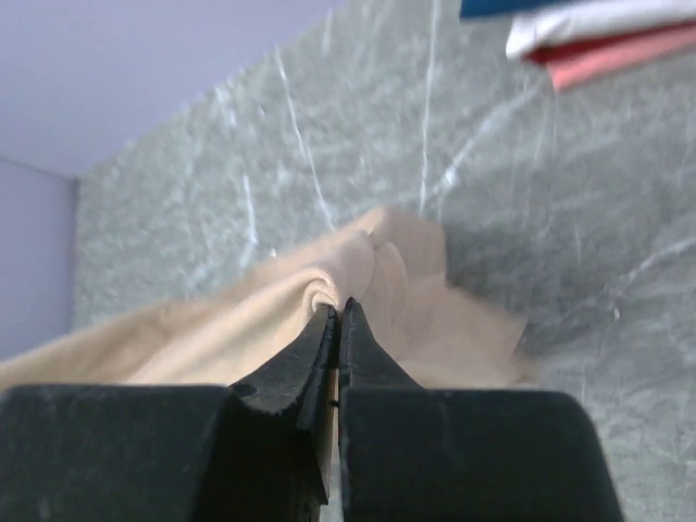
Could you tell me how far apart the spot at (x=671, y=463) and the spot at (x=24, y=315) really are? Approx. 36.9 inches
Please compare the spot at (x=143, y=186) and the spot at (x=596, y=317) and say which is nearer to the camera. The spot at (x=596, y=317)
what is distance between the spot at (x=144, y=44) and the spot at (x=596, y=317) Approx. 24.1 inches
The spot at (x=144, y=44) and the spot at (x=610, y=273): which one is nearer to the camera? The spot at (x=610, y=273)
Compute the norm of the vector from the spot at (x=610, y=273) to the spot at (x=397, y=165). Approx. 8.7 inches
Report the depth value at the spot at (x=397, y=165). Approx. 17.6 inches
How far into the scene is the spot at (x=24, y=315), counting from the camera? Approx. 29.8 inches
